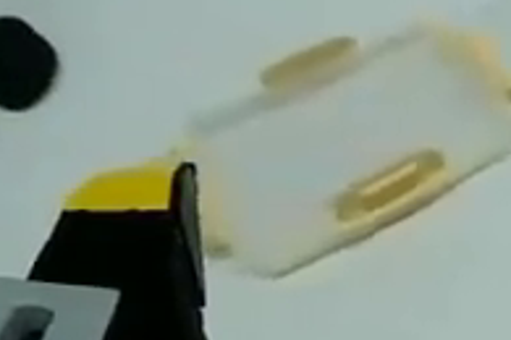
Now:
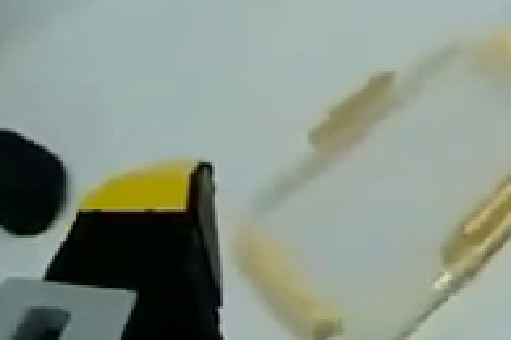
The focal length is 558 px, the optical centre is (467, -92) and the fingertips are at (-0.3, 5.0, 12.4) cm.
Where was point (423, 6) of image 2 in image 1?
out of view
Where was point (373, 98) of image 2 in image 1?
[328, 58]
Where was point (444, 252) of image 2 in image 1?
[336, 208]
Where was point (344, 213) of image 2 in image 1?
[270, 152]
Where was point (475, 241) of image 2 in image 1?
[371, 206]
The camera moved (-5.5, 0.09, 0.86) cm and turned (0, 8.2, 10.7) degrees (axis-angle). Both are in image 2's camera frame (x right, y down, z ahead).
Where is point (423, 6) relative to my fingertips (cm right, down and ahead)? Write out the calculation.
Same point in image 1: out of view, so can't triangulate
Estimated depth ≈ 36.9 cm
Right of the camera = (x - centre x) · depth / focal length = (423 - 467) · 36.9 / 558 = -2.9 cm
Down from the camera = (y - centre y) · depth / focal length = (6 - (-92)) · 36.9 / 558 = 6.5 cm
Offset = (right, down, depth) - fingertips = (-2.9, 6.5, 36.9) - (-0.3, 5.0, 12.4) = (-2.6, 1.5, 24.5) cm
Between the fingers? no
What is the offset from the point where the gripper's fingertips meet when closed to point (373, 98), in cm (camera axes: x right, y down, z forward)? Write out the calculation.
Same point in image 1: (328, 58)
Lens distortion: large, but it has little effect on this depth
With the camera's turn undone = (328, 58) rotated by (0, -8.2, -10.7) degrees = (272, 96)
Parallax in x = 272 - 373 = -101 px
Pixels from centre = 272 - 467 = -195 px
Depth = (focal length · move right - pixels from centre · move ahead) / parallax = (558 · (-5.5) - (-195) · 0.86) / (-101) = (-3069 - (-167.7)) / (-101) = -2901.3 / (-101) = 28.7 cm
Right of the camera ≈ -5.1 cm
Down from the camera ≈ 10.3 cm
Offset = (right, down, depth) - fingertips = (-5.1, 10.3, 28.7) - (-0.3, 5.0, 12.4) = (-4.8, 5.3, 16.3) cm
Between the fingers? no
